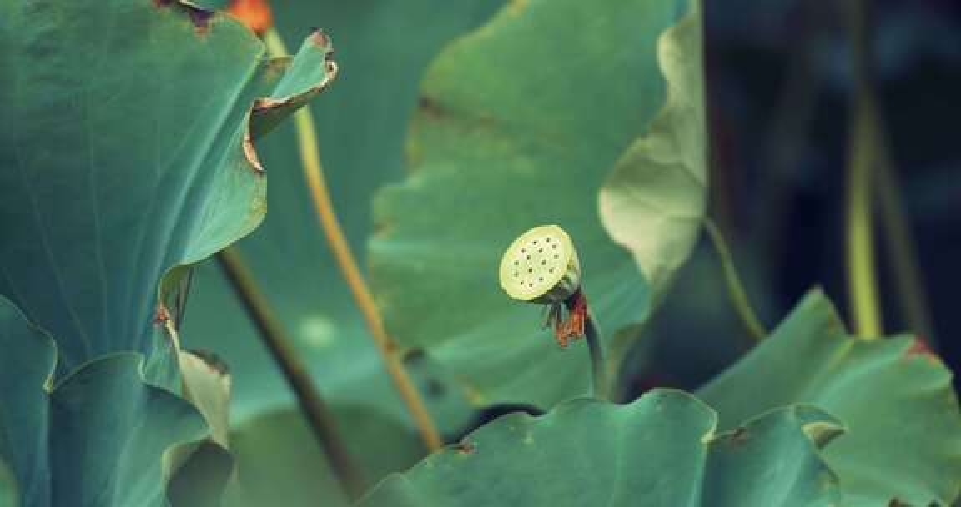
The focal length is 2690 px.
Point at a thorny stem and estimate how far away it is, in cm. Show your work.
Position in the image: (351, 266)
Edge pixels: (264, 35), (431, 449)
Size in the image = √((431 − 264)² + (449 − 35)²) = 446 px
True size ≈ 32.0 cm
Distance = focal length × true size ÷ size in the image = 2690 × 32.0 ÷ 446 = 193.0 cm
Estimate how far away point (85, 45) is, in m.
1.556
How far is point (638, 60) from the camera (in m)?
1.868
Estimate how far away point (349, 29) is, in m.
2.254
